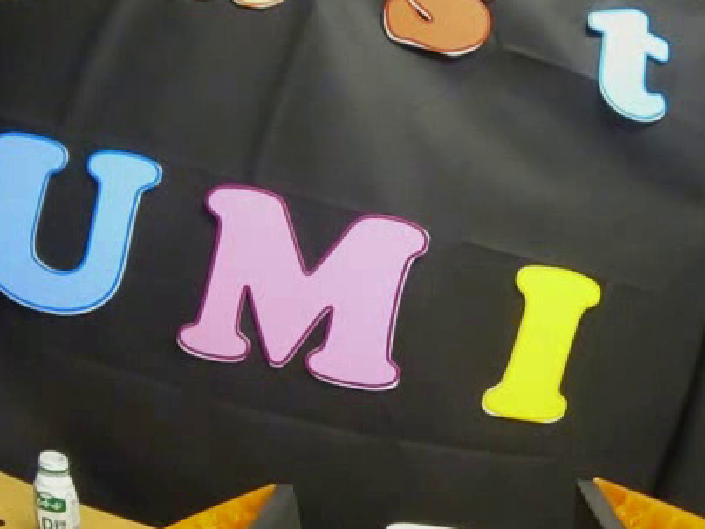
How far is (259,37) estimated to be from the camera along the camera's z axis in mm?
976

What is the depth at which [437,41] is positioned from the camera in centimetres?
100.0

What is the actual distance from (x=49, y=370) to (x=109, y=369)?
0.121 m

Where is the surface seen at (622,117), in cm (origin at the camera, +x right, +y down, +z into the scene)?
(52.6, -32.9, 98.6)

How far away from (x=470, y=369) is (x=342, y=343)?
0.725ft

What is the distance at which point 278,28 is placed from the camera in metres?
0.981

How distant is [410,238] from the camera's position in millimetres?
942

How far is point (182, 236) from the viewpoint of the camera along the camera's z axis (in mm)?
931

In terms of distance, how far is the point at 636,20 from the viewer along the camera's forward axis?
1014 mm

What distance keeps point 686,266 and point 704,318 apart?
0.126 meters

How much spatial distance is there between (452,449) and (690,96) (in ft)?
3.108

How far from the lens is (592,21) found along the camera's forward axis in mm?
1007

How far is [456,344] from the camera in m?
0.930

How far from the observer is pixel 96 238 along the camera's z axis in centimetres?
90.7

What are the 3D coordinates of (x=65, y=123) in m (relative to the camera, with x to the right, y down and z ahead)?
(-0.526, -0.276, 0.894)

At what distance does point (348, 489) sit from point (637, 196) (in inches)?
31.95

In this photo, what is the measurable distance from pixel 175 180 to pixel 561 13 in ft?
2.819

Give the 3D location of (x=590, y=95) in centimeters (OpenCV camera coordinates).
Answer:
(46.1, -37.9, 99.0)
